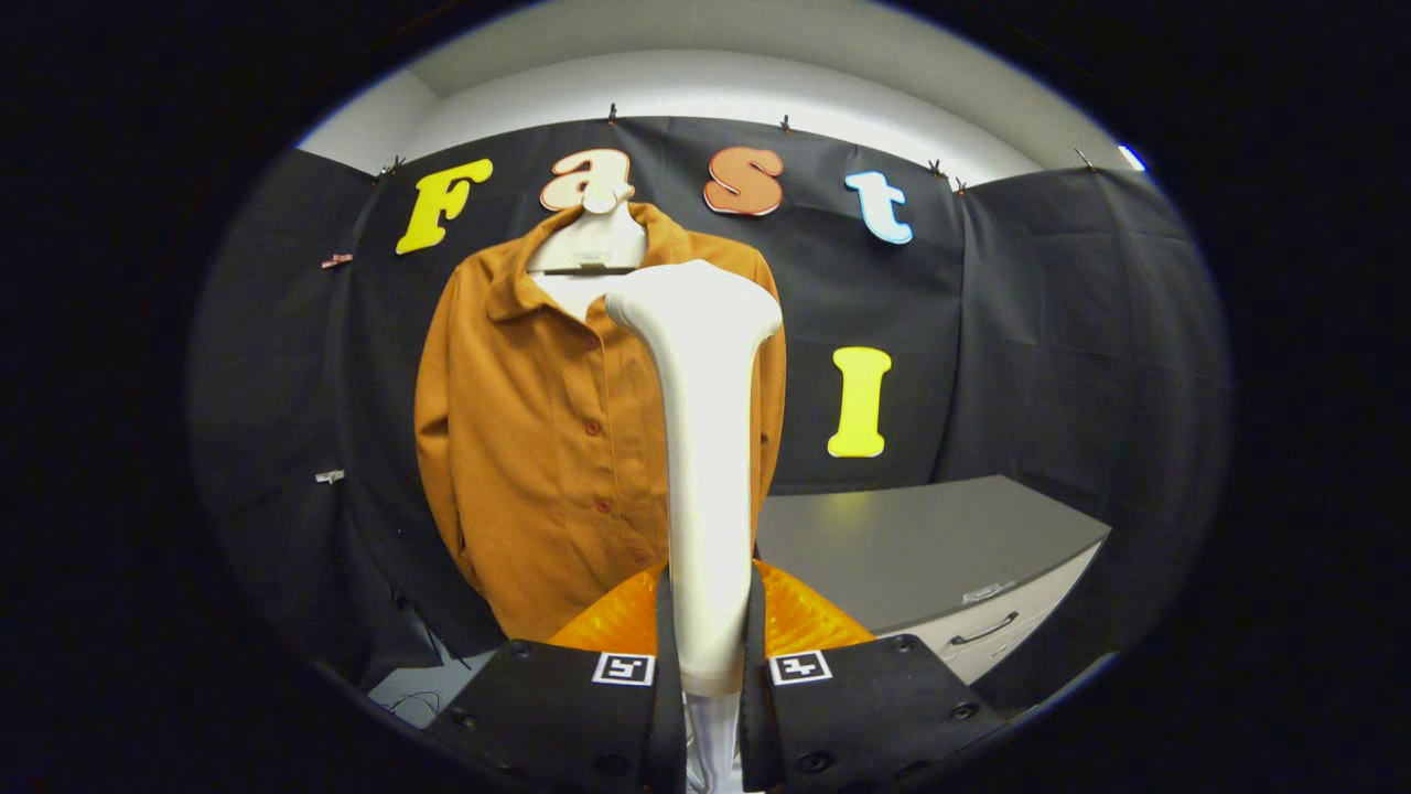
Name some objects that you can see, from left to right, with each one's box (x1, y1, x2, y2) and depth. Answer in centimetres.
brown button-up shirt: [414, 203, 785, 641]; 34.9 cm
white mannequin: [527, 183, 647, 322]; 35.1 cm
yellow letter: [541, 149, 629, 212]; 65.2 cm
white mannequin: [605, 259, 782, 794]; 12.5 cm
yellow letter: [828, 346, 892, 458]; 83.6 cm

